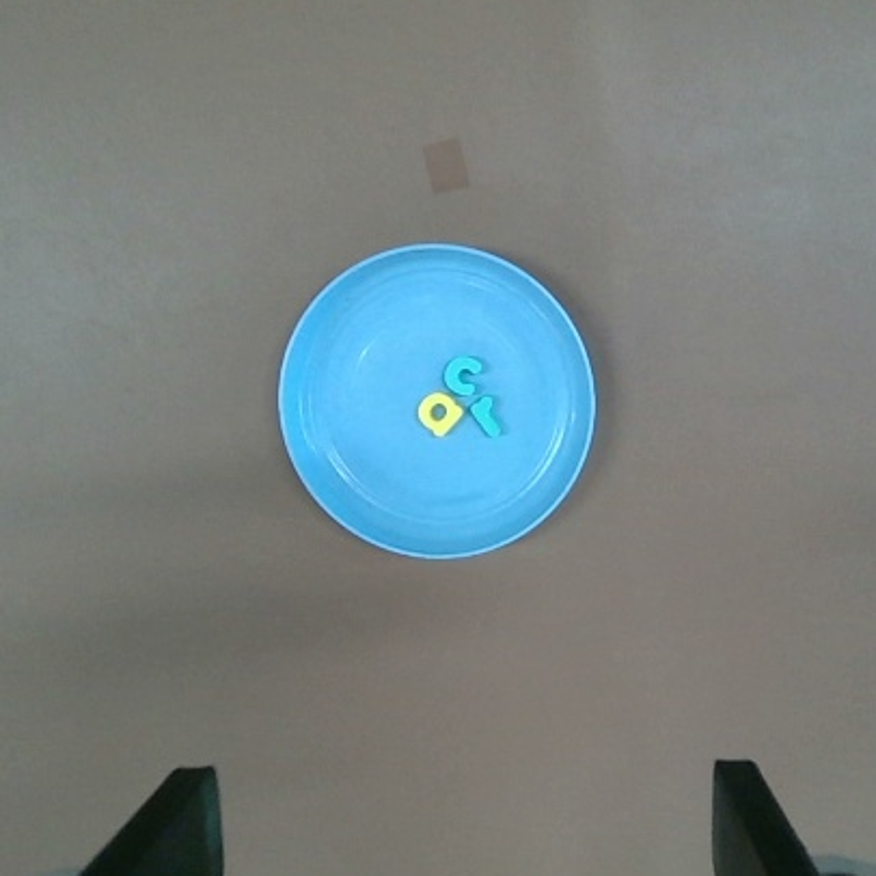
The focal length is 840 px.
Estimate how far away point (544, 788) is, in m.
0.60
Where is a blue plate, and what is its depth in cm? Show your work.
Pixel: (367, 469)
Edge pixels: (279, 401), (596, 401)
Size in pixels = 596 - 279 = 317 px
True size ≈ 19.8 cm
Depth = focal length × true size / size in pixels = 840 × 19.8 / 317 = 52.5 cm
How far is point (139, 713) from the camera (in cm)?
59.1
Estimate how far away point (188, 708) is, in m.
0.59
